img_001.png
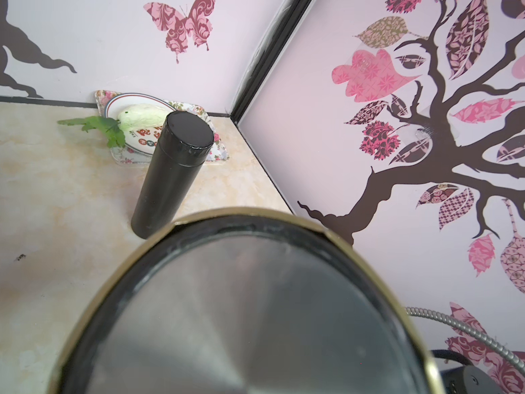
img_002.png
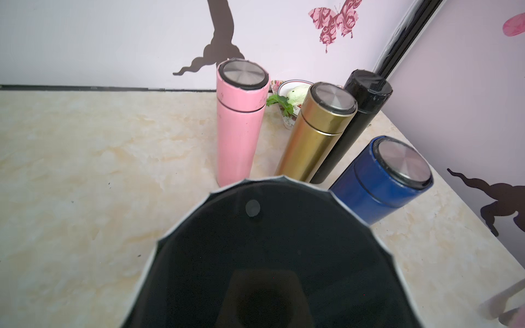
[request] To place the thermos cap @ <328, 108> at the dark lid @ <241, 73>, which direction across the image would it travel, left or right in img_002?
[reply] left
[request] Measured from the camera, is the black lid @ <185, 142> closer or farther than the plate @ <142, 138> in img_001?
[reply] closer
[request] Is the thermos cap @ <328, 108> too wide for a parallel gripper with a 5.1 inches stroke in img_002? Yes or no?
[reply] No
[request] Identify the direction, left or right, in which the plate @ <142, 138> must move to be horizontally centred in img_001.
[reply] right
